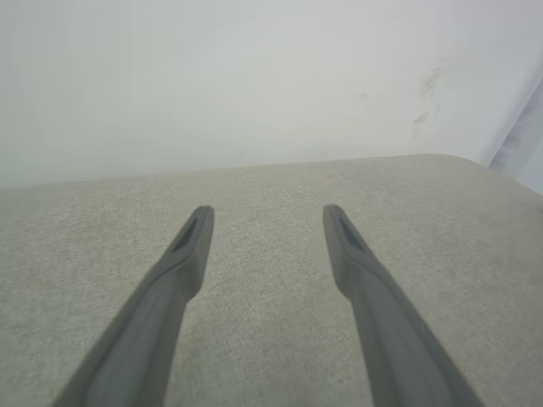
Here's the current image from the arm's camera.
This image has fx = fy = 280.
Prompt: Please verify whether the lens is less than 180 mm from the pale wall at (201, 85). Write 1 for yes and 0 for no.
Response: 0

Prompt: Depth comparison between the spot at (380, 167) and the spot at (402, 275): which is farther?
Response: the spot at (380, 167)

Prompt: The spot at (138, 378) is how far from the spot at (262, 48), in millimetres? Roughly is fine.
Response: 490 mm

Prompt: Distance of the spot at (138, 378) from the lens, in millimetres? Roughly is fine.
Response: 58 mm

